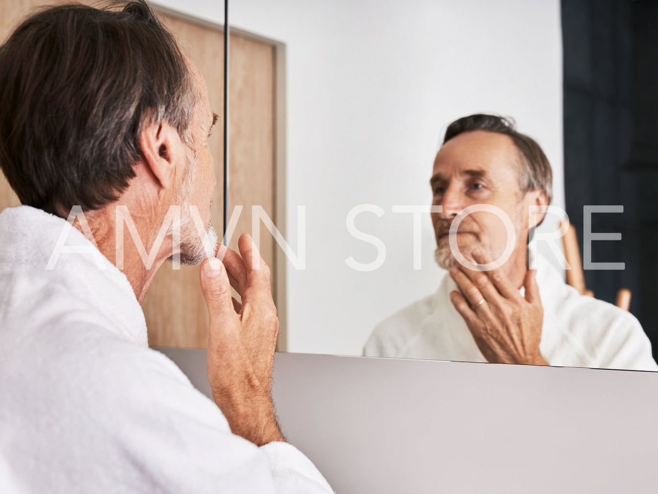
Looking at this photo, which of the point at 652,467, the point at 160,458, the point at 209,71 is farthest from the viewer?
the point at 209,71

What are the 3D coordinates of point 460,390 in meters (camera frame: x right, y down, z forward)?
(0.22, 0.24, 0.88)

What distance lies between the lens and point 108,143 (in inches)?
27.1

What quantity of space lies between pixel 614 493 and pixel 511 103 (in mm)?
589

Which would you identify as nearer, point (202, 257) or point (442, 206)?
point (442, 206)

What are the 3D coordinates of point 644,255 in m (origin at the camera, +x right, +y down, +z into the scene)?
(0.43, 0.01, 0.72)

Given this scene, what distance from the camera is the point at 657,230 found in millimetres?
709

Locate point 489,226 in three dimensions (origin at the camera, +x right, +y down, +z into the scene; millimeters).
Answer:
(240, -31, 795)

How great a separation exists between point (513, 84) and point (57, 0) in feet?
3.63

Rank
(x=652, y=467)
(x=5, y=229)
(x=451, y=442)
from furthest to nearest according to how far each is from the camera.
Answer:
(x=451, y=442)
(x=652, y=467)
(x=5, y=229)

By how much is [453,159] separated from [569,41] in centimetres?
23

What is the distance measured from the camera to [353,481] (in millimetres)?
978

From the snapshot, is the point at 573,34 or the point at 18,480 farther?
the point at 573,34

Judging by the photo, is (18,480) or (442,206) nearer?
(18,480)

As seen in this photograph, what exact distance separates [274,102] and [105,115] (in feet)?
1.27

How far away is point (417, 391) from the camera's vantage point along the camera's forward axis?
36.4 inches

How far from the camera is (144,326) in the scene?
702 mm

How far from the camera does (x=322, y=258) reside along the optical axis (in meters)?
0.95

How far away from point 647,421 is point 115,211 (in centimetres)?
80

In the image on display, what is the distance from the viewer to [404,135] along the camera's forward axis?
2.84 ft

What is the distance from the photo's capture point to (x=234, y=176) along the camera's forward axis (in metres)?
1.05

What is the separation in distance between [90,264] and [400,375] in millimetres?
555

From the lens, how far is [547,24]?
772 millimetres
